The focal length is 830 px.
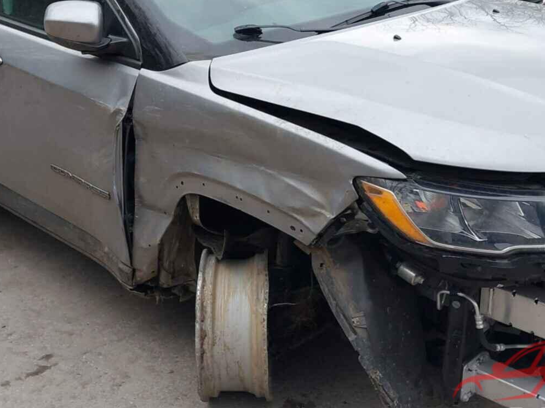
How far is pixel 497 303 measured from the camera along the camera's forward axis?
2.39m

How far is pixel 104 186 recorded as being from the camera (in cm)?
310

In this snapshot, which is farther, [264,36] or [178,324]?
[178,324]

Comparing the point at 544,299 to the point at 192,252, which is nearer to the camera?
the point at 544,299

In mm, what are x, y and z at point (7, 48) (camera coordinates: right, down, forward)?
(-1134, -662, 3441)

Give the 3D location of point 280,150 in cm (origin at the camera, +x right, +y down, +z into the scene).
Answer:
(2, -16, 249)

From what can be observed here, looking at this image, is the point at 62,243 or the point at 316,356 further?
the point at 62,243

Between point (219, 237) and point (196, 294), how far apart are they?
0.22 meters

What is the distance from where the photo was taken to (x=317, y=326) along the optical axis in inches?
121

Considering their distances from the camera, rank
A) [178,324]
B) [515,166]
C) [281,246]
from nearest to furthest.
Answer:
[515,166]
[281,246]
[178,324]

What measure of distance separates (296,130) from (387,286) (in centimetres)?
54

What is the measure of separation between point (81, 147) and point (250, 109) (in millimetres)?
880

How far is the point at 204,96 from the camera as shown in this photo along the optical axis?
2689 mm

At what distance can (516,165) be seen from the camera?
2.22 metres

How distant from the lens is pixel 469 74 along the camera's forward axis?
2567mm

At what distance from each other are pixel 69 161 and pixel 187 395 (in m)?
1.01

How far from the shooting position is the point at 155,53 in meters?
2.85

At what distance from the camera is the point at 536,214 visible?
2.23 m

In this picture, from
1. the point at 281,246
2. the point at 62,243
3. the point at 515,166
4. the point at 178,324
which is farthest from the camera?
the point at 62,243

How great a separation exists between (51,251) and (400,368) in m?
2.40

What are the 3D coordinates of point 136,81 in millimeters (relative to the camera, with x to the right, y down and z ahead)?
(-483, -436, 2889)

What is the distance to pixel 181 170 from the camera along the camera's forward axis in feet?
9.17

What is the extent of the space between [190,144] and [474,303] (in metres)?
1.03
